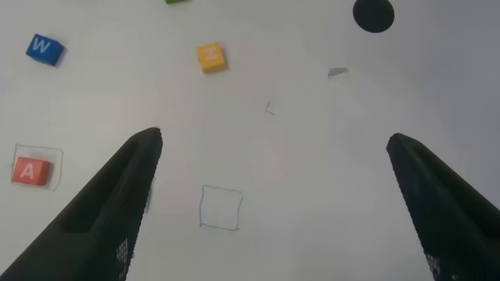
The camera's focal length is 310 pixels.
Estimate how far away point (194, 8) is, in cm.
41.0
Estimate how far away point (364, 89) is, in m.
0.41
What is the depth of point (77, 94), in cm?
38.5
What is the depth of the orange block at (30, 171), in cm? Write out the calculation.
Physical size ≈ 2.8 cm
Endpoints: (29, 183), (33, 159)
Size in the image = √((33 − 29)² + (183 − 159)²) = 24 px
Distance from the camera = focal length × physical size / size in the image = 310 × 2.8 / 24 = 36.2 cm
